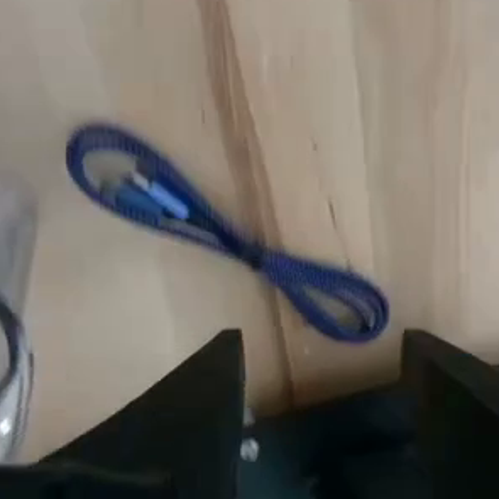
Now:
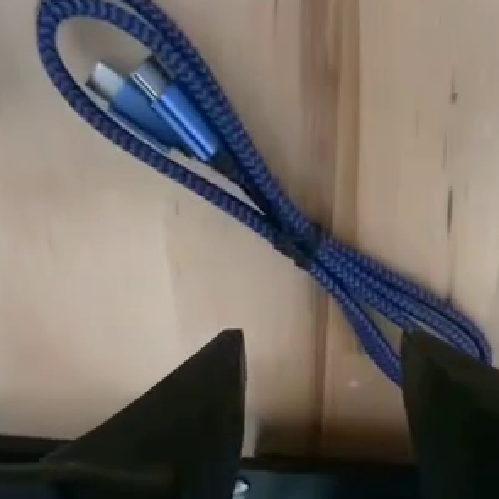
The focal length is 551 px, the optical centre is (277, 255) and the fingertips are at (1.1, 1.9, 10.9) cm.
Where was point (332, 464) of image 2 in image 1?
[311, 411]
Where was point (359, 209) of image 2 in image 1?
[279, 224]
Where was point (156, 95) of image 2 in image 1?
[145, 189]
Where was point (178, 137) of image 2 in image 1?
[164, 211]
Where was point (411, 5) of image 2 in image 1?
[278, 102]
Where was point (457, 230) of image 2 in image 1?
[340, 224]
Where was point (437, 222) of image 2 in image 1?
[328, 222]
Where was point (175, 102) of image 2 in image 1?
[157, 190]
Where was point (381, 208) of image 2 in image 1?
[293, 221]
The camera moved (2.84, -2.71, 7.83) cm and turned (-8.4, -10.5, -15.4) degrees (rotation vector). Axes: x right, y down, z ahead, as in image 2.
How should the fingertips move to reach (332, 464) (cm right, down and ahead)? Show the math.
In image 1: (311, 411)
Lens distortion: small
Without the rotation = (311, 411) rotated by (8.4, 10.5, 15.4) degrees = (379, 347)
Disparity in y = 347 − 464 = -117 px
Pixels from centre = 347 − 255 = 92 px
Depth = (focal length × move down − pixels from centre × move ahead) / disparity = (551 × (-2.71) − 92 × 7.83) / (-117) = (-1493.21 − 720.36) / (-117) = -2213.57 / (-117) = 18.9 cm
Right of the camera = (x − centre x) × depth / focal length = (332 − 277) × 18.9 / 551 = 1.9 cm
Down from the camera = (y − centre y) × depth / focal length = (464 − 255) × 18.9 / 551 = 7.2 cm
Offset = (right, down, depth) − fingertips = (1.9, 7.2, 18.9) − (1.1, 1.9, 10.9) = (0.8, 5.3, 8.0) cm
Is that point where the fingertips would close? no
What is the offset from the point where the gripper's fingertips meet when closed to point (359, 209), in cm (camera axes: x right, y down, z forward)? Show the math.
In image 1: (279, 224)
Lens distortion: small
Without the rotation = (279, 224) rotated by (8.4, 10.5, 15.4) degrees = (401, 157)
Disparity in y = 157 − 209 = -52 px
Pixels from centre = 157 − 255 = -98 px
Depth = (focal length × move down − pixels from centre × move ahead) / disparity = (551 × (-2.71) − (-98) × 7.83) / (-52) = (-1493.21 − (-767.34)) / (-52) = -725.87 / (-52) = 14.0 cm
Right of the camera = (x − centre x) × depth / focal length = (359 − 277) × 14.0 / 551 = 2.1 cm
Down from the camera = (y − centre y) × depth / focal length = (209 − 255) × 14.0 / 551 = -1.2 cm
Offset = (right, down, depth) − fingertips = (2.1, -1.2, 14.0) − (1.1, 1.9, 10.9) = (1.0, -3.1, 3.1) cm
Is that point where the fingertips would close? no
